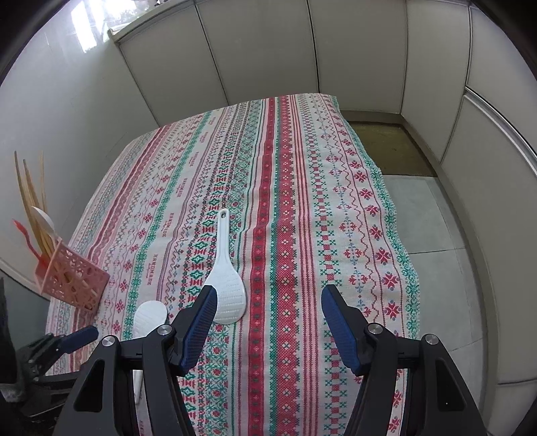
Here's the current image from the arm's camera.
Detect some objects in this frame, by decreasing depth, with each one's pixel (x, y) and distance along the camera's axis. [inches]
- patterned tablecloth: [309, 209], 9.2 in
- white rice paddle: [229, 286], 7.5 in
- white rice paddle: [150, 315], 7.4 in

